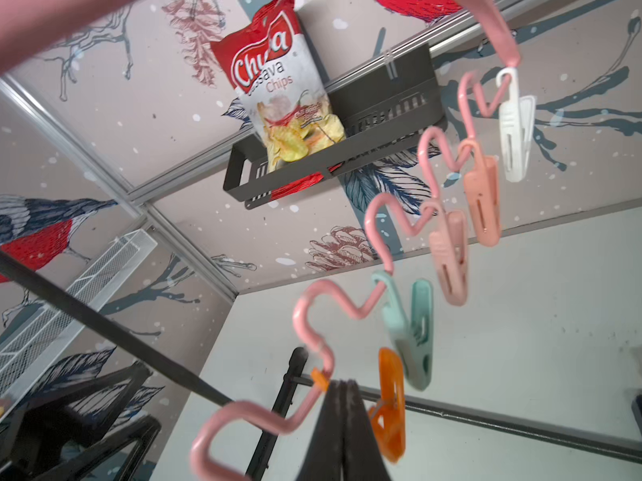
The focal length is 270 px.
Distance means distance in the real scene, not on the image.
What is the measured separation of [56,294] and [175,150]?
460 mm

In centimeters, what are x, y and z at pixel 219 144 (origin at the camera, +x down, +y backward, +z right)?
(-19.6, -60.6, -21.9)

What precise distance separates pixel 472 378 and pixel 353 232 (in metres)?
0.422

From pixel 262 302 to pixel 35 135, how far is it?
2.126 feet

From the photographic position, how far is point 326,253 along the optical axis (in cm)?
81.6

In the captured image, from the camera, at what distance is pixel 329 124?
449 millimetres

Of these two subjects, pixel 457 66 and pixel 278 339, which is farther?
pixel 278 339

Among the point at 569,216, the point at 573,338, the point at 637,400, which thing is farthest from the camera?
the point at 569,216

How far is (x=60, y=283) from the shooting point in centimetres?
64.3

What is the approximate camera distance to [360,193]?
67.2 centimetres

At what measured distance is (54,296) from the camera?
12.34 inches

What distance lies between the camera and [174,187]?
76.5 centimetres

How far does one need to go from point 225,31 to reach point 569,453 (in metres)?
0.808

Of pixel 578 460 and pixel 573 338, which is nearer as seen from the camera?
pixel 578 460

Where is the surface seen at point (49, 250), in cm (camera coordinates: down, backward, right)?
(2.0, -63.9, -59.3)

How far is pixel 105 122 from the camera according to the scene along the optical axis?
2.190 ft

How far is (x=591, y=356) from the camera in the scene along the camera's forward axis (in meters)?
0.376
